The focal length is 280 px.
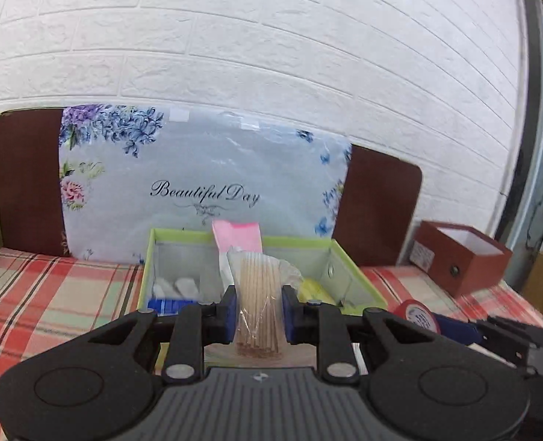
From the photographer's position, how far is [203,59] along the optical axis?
14.06 inches

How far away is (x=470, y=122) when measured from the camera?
1.820ft

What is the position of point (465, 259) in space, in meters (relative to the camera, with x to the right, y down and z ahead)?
(0.409, 0.080, 0.465)

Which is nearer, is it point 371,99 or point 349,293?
point 349,293

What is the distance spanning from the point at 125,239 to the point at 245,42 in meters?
0.372

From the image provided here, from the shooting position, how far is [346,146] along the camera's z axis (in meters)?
0.460

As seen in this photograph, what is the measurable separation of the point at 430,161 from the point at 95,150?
67.1cm

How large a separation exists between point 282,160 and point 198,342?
0.386 metres

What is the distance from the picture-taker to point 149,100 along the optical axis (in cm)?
35.8

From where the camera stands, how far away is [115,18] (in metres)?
0.284

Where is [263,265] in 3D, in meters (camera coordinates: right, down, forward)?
(-0.005, 0.026, 0.153)

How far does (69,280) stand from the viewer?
1.063 feet

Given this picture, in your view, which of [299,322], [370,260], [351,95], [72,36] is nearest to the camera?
[299,322]

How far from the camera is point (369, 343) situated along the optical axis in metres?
0.085

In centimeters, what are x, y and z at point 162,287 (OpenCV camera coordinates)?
(-14.3, 8.8, 33.4)

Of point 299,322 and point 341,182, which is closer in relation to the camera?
point 299,322

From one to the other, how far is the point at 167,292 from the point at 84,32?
0.422 m

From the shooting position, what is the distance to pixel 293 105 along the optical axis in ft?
1.398

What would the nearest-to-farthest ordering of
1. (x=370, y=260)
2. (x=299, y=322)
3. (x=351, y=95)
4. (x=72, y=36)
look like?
(x=299, y=322) → (x=72, y=36) → (x=351, y=95) → (x=370, y=260)

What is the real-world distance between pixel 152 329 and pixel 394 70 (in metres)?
0.572

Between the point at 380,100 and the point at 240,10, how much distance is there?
30.4cm

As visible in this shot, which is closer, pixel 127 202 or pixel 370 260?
pixel 127 202

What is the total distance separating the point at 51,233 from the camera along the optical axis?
35.6cm
